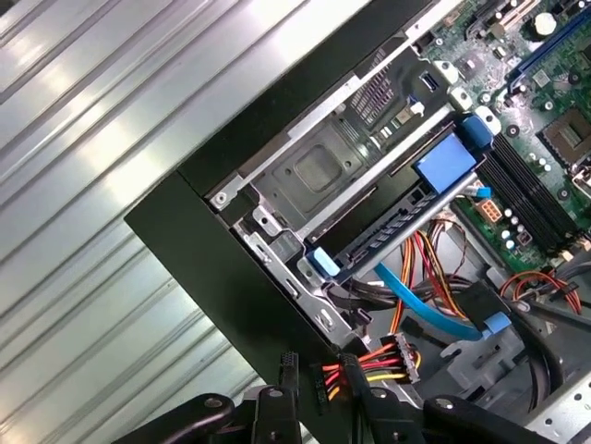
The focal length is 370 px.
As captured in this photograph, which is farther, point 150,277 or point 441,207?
point 150,277

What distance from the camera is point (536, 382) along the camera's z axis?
0.231m

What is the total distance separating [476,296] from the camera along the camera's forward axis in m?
0.142

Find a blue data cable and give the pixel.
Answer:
(416,303)

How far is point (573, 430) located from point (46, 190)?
44.0 cm

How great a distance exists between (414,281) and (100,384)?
31.3 centimetres

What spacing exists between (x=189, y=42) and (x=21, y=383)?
0.367m

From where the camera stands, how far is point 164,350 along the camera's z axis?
0.352 metres

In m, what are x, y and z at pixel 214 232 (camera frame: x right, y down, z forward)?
(-0.039, 0.003, 0.175)

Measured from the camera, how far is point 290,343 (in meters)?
0.177

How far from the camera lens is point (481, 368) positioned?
29.2 cm

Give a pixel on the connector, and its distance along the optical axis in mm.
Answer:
(320, 388), 162 mm

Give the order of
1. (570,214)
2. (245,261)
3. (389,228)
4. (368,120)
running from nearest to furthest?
(245,261) → (389,228) → (368,120) → (570,214)

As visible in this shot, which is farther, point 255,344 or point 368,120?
point 368,120

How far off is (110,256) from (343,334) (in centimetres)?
26.5

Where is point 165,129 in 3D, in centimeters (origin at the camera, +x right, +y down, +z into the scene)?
(-12.4, -9.3, 34.7)

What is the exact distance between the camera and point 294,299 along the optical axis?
18.2cm

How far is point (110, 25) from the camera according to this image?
1.121 ft

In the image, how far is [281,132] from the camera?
177 mm
